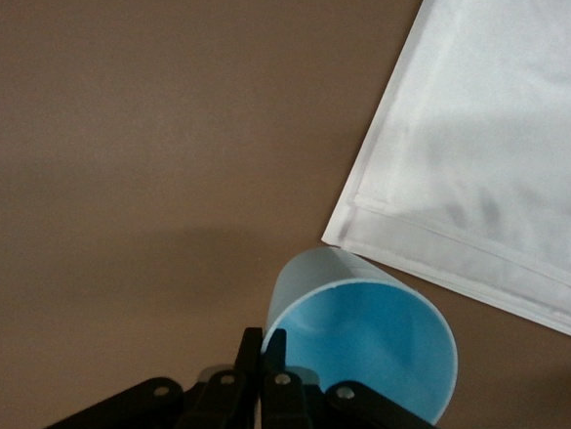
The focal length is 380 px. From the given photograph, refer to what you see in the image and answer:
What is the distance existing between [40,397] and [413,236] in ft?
1.229

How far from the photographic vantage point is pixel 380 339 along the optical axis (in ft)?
0.655

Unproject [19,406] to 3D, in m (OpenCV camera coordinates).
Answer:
(-0.253, 0.182, 0.357)

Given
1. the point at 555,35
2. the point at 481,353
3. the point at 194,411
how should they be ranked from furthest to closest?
1. the point at 481,353
2. the point at 555,35
3. the point at 194,411

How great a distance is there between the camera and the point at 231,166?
1.022 ft

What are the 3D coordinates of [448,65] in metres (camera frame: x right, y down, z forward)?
(0.126, -0.115, 0.291)

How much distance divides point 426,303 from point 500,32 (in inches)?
9.72

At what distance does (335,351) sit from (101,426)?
139mm

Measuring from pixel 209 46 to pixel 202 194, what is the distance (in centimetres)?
11.7

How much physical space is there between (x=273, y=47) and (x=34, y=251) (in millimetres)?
267

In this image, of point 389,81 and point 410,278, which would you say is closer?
point 389,81

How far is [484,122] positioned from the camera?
0.980 feet

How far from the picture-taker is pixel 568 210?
0.310m

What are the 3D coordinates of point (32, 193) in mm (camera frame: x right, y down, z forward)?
(-214, -17, 318)

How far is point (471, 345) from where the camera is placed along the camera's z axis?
337mm

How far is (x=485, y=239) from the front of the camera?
12.41 inches

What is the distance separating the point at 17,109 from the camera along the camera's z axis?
0.305m

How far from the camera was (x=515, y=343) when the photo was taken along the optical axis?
336 mm

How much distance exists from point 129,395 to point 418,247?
0.262m

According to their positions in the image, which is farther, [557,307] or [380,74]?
[557,307]

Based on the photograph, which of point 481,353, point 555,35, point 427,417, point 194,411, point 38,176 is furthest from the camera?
point 481,353

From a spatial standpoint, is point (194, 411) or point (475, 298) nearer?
point (194, 411)

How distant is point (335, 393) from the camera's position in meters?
0.109
